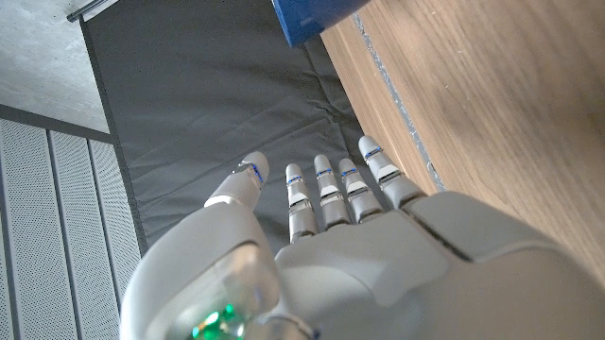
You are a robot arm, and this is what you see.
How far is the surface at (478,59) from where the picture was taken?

5.3 inches.

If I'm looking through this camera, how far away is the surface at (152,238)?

29.1 inches.

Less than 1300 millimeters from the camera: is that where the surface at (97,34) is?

Yes.

